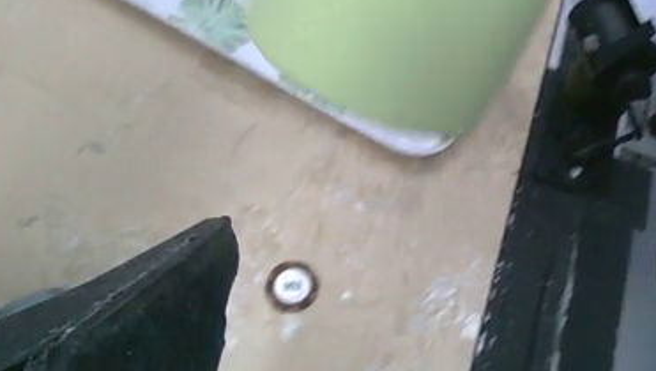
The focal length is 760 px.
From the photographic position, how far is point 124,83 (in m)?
0.666

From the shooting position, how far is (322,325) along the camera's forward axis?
595 millimetres

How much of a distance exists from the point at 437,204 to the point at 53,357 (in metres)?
0.568

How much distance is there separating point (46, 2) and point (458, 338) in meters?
0.446

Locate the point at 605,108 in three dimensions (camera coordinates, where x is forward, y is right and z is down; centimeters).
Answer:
(65.1, 24.9, -6.8)

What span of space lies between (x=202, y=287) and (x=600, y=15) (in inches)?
21.05

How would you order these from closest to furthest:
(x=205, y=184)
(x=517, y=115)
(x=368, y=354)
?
(x=368, y=354), (x=205, y=184), (x=517, y=115)

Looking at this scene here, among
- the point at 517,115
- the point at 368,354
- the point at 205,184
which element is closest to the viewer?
the point at 368,354

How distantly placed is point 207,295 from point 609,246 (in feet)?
1.857

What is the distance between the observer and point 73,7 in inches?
27.30

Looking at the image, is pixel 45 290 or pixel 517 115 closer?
pixel 45 290

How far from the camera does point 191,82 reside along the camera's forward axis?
673 mm

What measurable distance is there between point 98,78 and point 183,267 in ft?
1.876

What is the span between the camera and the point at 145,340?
11.5 centimetres

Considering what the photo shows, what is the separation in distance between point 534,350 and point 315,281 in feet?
0.591

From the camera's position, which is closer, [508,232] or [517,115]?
[508,232]

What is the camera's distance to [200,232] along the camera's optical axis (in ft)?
0.455

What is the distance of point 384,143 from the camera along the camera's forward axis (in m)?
0.664

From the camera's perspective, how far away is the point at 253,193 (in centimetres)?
63.6

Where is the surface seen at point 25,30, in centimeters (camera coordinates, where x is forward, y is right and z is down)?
(67.8, -24.4, -13.0)

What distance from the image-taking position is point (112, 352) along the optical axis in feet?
0.349

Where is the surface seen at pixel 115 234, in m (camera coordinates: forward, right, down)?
(0.612, -0.152, 0.034)
